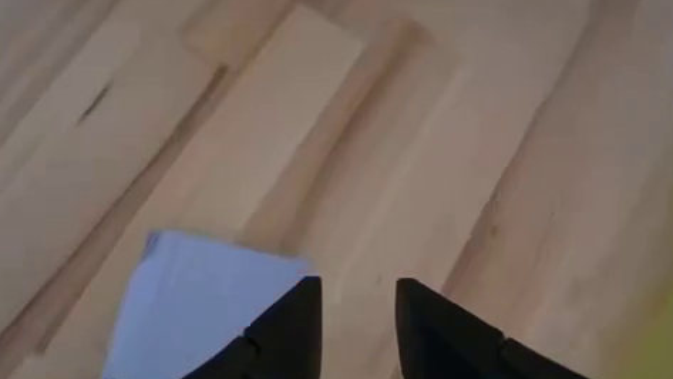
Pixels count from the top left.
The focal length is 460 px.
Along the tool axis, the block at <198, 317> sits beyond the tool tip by 0.075 meters.
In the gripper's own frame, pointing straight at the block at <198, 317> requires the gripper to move down.
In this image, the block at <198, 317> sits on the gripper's left.
